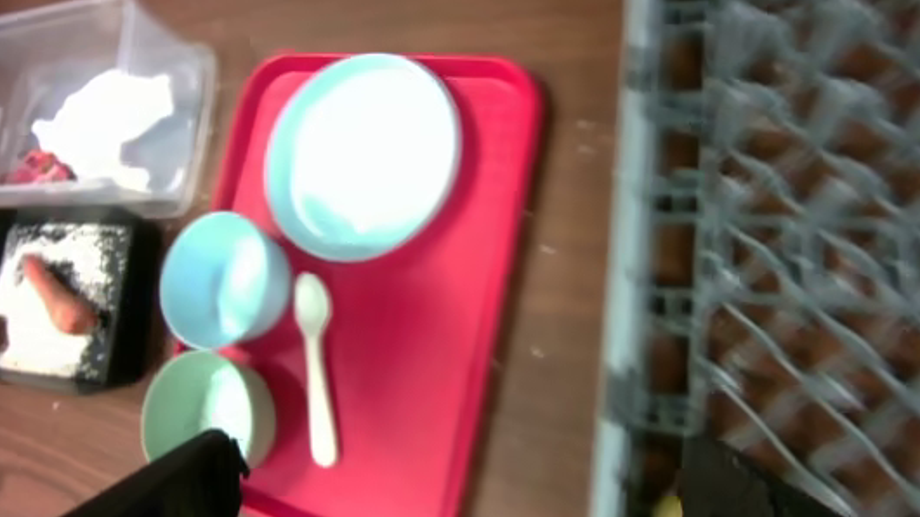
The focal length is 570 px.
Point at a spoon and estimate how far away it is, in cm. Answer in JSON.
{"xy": [313, 299], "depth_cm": 48.2}
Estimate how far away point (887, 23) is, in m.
0.364
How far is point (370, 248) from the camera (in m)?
0.473
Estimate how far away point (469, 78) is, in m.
0.480
